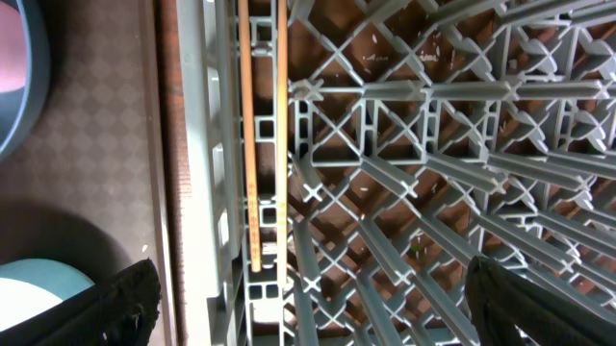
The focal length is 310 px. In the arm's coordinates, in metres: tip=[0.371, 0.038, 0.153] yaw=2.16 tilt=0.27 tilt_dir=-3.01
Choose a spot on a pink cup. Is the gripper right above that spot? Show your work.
Pink cup: at (13, 83)
Spot straight below the gripper: (283, 184)
Offset right in the picture ≈ -0.179 m
Offset up in the picture ≈ 0.072 m
Picture right, in the arm's axes = (cos(yaw), sin(yaw)) = (cos(2.16), sin(2.16)) = (-0.556, 0.831)
Picture up, in the arm's axes = (-sin(yaw), cos(yaw)) = (-0.831, -0.556)
Move = offset right · picture right + offset up · picture up = -0.179 · (-0.556, 0.831) + 0.072 · (-0.831, -0.556) = (0.040, -0.189) m
New position = tip + move = (0.371, 0.038) + (0.040, -0.189) = (0.411, -0.151) m
Length of the move = √(0.040² + (-0.189)²) = 0.193 m
Lined up (within 0.02 m)? 0.193 ≥ 0.02, so no
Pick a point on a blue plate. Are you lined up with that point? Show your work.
Blue plate: at (33, 96)
Spot straight below the gripper: (283, 184)
Offset right in the picture ≈ -0.148 m
Offset up in the picture ≈ 0.061 m
Picture right, in the arm's axes = (cos(yaw), sin(yaw)) = (cos(2.16), sin(2.16)) = (-0.556, 0.831)
Picture up, in the arm's axes = (-sin(yaw), cos(yaw)) = (-0.831, -0.556)
Move = offset right · picture right + offset up · picture up = -0.148 · (-0.556, 0.831) + 0.061 · (-0.831, -0.556) = (0.032, -0.157) m
New position = tip + move = (0.371, 0.038) + (0.032, -0.157) = (0.403, -0.119) m
Length of the move = √(0.032² + (-0.157)²) = 0.160 m
Lined up (within 0.02 m)? 0.160 ≥ 0.02, so no
